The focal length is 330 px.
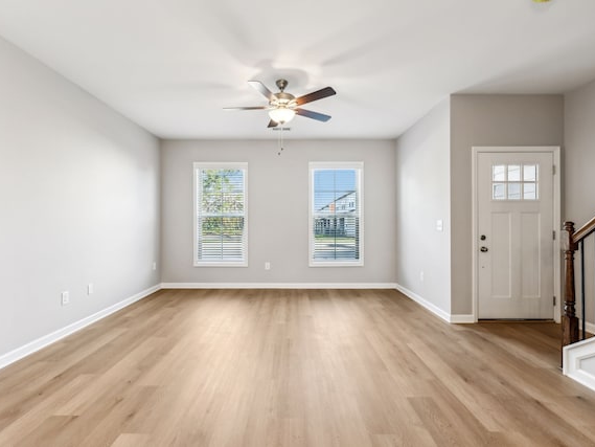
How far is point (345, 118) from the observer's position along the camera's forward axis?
4.96 meters

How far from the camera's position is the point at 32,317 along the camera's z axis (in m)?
3.03

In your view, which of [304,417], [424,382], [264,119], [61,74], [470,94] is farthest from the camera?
[264,119]

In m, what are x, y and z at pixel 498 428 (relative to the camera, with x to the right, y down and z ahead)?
(1.18, 1.21, 1.96)

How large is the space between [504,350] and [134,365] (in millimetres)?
3425

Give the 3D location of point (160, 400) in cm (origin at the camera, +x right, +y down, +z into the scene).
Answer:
(-94, 121, 221)

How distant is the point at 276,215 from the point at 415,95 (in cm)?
310

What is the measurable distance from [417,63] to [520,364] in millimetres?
2943

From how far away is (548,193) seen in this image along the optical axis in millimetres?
4122

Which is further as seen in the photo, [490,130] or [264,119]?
[264,119]

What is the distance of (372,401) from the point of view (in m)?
2.23

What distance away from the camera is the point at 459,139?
4134mm

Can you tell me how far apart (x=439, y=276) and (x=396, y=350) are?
1655mm

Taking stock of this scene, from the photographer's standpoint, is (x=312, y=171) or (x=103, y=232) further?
(x=312, y=171)

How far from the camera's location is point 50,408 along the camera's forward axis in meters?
2.09

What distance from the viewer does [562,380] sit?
2574mm

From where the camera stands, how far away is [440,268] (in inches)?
173

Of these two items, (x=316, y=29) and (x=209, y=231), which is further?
(x=209, y=231)

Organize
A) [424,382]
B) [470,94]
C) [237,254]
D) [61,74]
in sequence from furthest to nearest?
[237,254], [470,94], [61,74], [424,382]

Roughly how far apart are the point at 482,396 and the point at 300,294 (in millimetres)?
3516

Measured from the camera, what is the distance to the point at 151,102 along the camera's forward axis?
4246mm

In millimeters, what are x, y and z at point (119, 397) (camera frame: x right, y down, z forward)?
(-1239, 1208, 2241)

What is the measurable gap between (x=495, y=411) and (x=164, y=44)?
3817 millimetres
